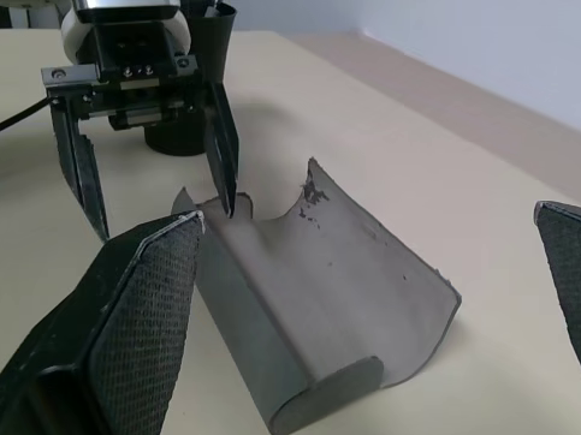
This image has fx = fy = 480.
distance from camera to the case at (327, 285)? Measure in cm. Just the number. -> 29.2
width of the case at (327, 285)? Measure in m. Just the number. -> 0.119
